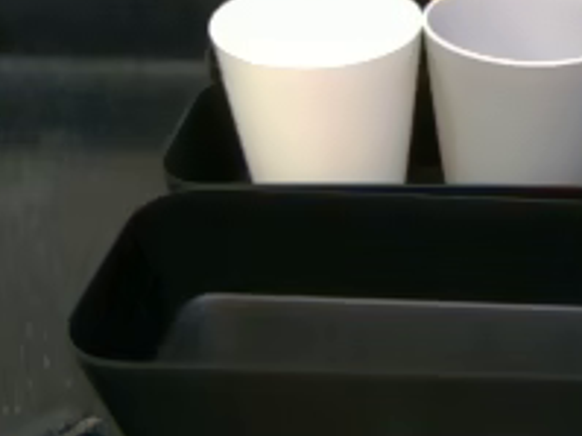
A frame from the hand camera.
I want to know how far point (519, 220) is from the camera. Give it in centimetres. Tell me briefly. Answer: The depth of point (519, 220) is 32.4 cm.
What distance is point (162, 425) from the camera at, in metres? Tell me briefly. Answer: The range from the camera to point (162, 425) is 0.295 m.
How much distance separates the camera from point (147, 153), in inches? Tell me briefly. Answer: The z-distance from the camera to point (147, 153) is 18.2 in.
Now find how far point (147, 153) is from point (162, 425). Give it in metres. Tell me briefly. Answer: Point (162, 425) and point (147, 153) sit about 0.192 m from each other.
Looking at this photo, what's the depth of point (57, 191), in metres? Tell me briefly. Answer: The depth of point (57, 191) is 0.442 m.
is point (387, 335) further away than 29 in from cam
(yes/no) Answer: No
